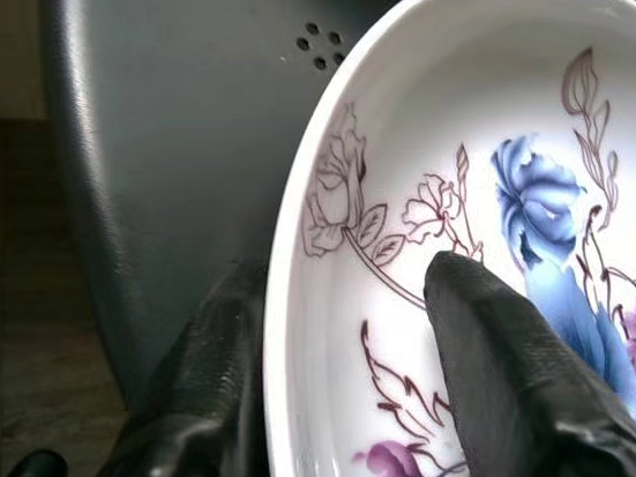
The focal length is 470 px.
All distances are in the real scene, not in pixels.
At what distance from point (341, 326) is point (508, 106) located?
0.269ft

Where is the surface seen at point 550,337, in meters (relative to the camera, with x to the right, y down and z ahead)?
(0.033, 0.014, 0.067)

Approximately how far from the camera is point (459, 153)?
0.430 ft

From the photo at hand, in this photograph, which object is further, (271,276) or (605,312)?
(605,312)

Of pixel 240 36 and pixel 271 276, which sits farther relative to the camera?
pixel 240 36

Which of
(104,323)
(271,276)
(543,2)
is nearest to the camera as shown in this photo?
(271,276)

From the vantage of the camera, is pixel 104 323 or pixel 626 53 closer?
pixel 104 323

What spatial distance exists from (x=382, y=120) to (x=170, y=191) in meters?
0.052

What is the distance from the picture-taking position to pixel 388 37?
0.318 feet

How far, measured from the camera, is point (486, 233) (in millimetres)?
131

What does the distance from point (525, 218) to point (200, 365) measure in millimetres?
108

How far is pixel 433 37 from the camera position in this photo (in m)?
0.112

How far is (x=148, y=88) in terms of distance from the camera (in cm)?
11.2

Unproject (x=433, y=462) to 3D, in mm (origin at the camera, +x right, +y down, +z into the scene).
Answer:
(25, 48, 100)

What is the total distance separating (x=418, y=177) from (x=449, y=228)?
0.017 meters

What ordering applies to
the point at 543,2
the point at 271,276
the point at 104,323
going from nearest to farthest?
the point at 271,276 < the point at 104,323 < the point at 543,2

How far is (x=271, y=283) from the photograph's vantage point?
0.070 m

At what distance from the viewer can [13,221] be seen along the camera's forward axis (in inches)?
31.94

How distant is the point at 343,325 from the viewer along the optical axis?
0.104 m

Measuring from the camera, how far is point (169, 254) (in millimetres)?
101

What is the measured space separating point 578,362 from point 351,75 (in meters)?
0.063

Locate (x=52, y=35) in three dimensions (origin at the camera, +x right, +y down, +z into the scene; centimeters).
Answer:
(-6.3, -4.8, 11.0)
